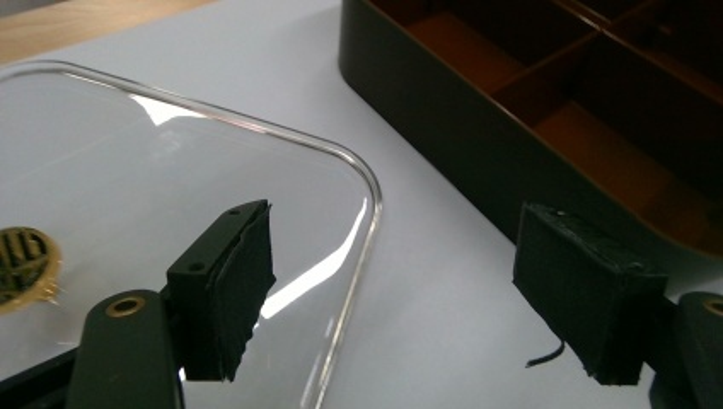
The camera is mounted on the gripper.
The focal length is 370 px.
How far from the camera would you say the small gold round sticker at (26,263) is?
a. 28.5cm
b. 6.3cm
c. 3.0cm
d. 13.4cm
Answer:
d
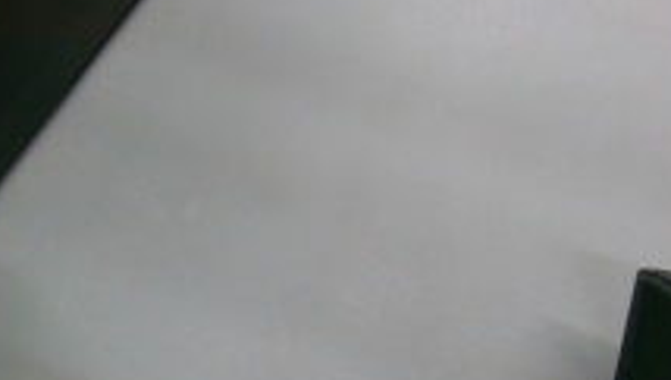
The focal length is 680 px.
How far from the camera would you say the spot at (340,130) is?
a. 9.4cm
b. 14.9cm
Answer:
b
